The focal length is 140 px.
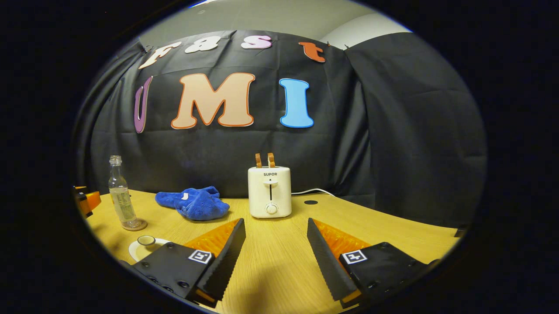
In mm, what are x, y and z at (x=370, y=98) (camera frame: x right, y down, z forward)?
(530, -414, 623)

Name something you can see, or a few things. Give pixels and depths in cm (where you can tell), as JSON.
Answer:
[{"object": "bottle", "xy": [121, 196]}, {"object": "white toaster", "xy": [269, 192], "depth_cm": 38.8}, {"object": "blue cloth", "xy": [194, 203], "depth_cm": 34.5}, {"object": "teacup lid", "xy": [146, 240]}]

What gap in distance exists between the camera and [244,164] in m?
0.623

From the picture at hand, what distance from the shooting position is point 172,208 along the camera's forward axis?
1.319ft

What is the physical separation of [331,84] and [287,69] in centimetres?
27.7

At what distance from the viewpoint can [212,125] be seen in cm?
57.1

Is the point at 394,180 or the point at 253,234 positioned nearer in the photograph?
the point at 253,234

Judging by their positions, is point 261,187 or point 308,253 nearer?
point 308,253

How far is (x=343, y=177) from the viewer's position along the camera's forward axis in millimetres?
675

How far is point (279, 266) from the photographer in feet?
0.559

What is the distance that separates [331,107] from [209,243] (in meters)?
0.778

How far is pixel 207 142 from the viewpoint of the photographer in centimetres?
57.3

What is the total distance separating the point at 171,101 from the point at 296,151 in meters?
0.714

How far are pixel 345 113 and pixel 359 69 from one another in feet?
1.438

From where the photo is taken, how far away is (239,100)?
0.591m

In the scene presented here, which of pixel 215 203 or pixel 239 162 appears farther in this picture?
pixel 239 162

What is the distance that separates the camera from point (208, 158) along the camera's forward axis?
0.583 meters

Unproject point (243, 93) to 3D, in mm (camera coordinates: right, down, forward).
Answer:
(-179, -367, 592)
